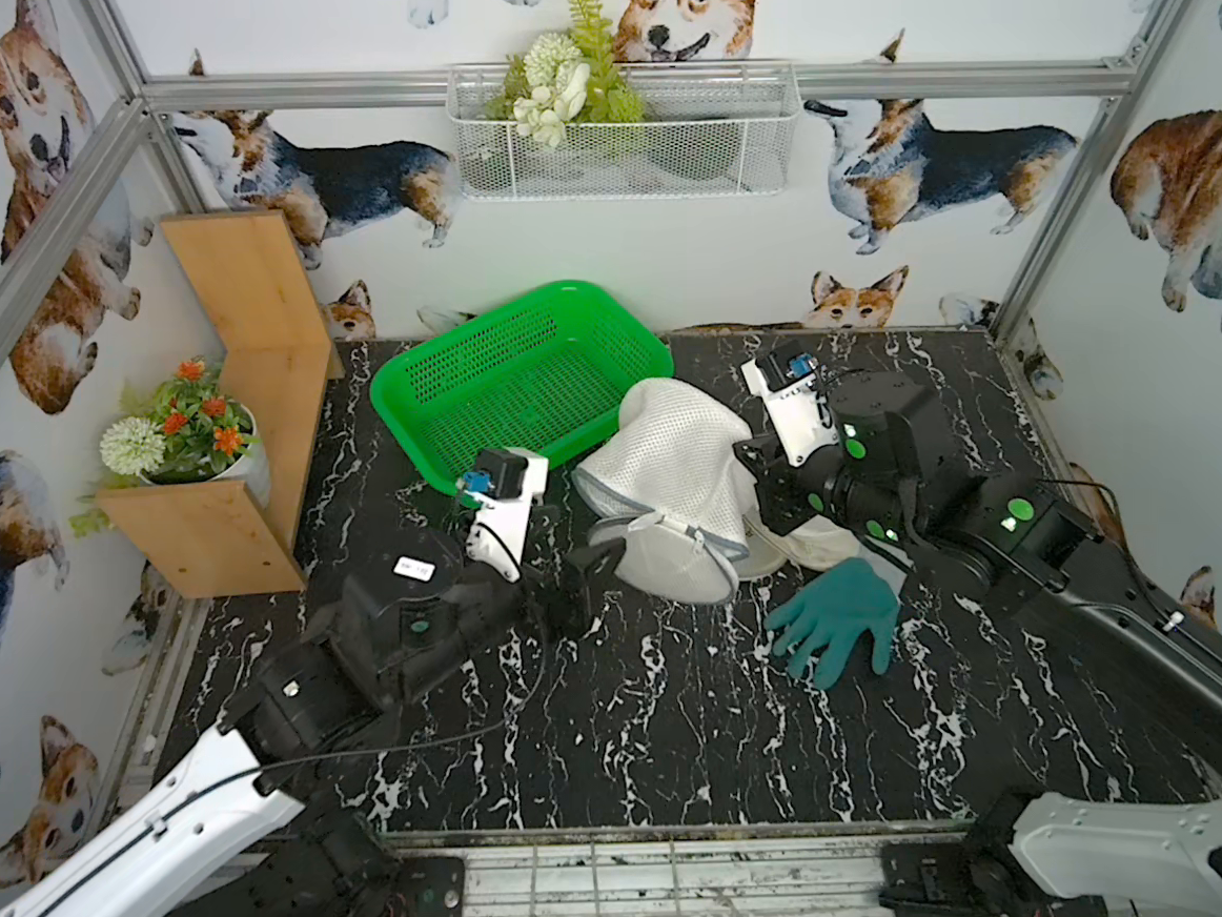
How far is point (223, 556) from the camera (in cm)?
89.7
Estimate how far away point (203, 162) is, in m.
1.026
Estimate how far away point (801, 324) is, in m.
1.283
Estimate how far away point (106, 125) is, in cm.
88.6
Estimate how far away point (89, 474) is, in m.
0.828
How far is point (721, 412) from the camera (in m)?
0.705
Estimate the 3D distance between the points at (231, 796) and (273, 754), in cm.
2.9
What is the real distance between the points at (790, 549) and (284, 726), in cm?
65.9
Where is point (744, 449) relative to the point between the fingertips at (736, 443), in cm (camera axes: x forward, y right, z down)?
-2.5, 0.2, 0.4
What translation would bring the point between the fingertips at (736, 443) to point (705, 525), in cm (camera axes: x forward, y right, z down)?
1.7, -2.7, 7.8
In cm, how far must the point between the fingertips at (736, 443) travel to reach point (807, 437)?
10.8
